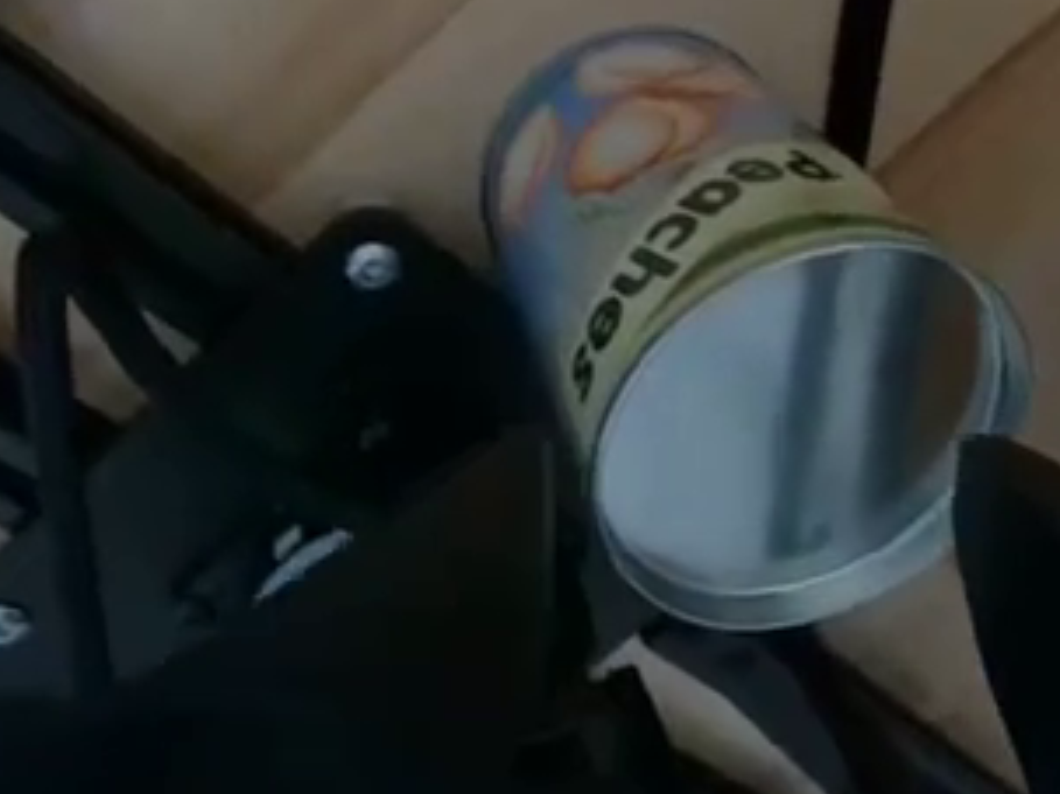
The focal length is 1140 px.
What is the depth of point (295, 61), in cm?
21.5
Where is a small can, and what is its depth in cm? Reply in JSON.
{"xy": [781, 355], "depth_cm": 16.4}
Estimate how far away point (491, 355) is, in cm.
23.0
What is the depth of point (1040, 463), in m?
0.098
